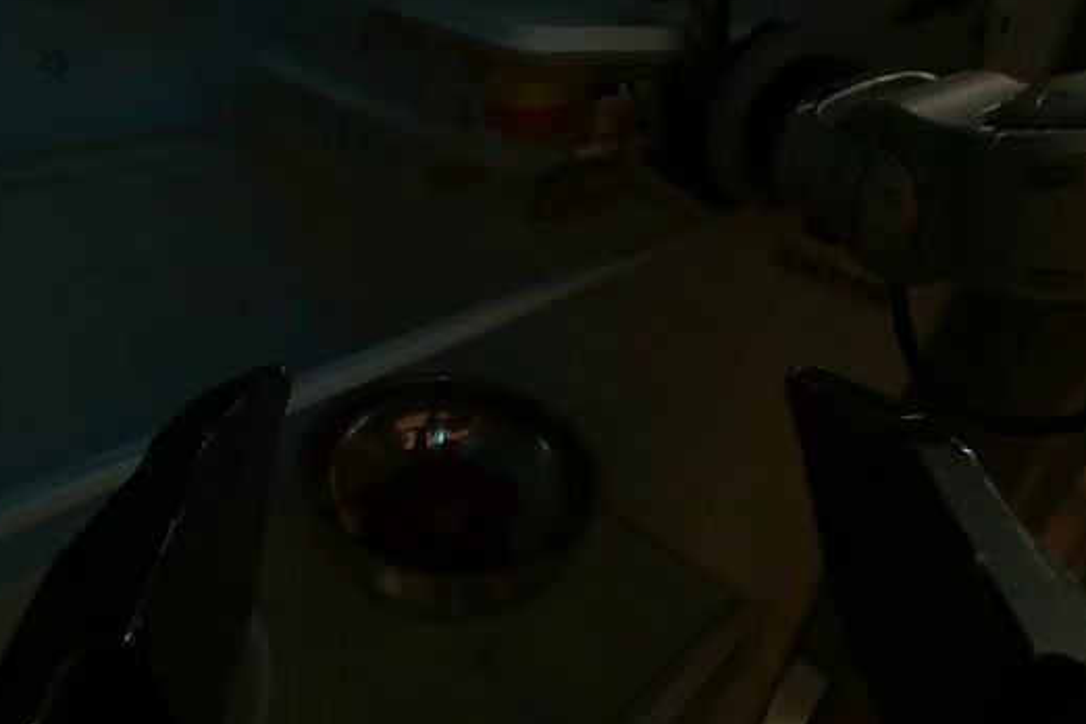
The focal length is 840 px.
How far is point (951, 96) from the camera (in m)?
0.26
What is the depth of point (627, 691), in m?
0.46
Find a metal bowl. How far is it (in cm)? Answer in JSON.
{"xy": [450, 492], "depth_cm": 51.9}
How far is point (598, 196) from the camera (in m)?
0.43
